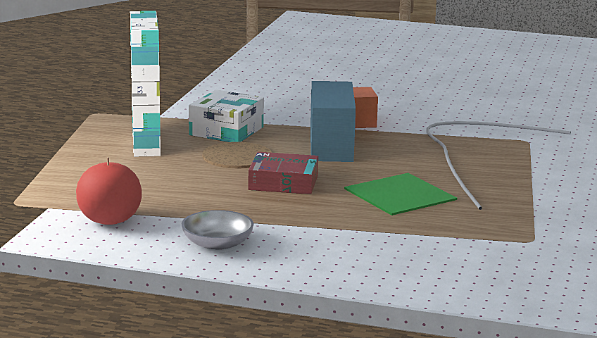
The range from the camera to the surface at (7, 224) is 11.8 feet.
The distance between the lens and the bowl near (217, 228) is 5.6 feet.
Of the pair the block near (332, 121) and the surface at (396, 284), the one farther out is the block near (332, 121).
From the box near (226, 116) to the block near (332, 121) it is 0.5 feet.
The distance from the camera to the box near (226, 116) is 6.5 feet.
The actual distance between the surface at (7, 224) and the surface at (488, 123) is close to 6.0 feet.
